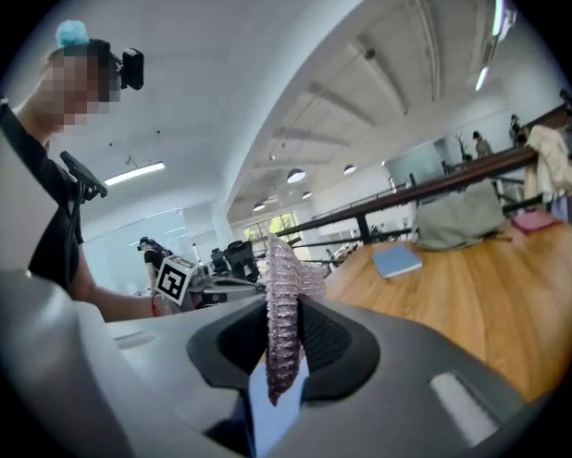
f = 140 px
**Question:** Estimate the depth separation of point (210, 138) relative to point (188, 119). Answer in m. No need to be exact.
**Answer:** 0.71 metres

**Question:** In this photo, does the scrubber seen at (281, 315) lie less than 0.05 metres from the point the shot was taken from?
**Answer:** no

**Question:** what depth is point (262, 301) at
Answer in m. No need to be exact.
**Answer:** 0.09 metres

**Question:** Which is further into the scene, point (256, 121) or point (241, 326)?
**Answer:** point (256, 121)

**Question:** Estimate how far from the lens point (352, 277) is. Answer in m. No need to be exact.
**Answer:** 0.50 metres

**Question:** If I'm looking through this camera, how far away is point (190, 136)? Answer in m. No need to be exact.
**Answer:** 2.28 metres

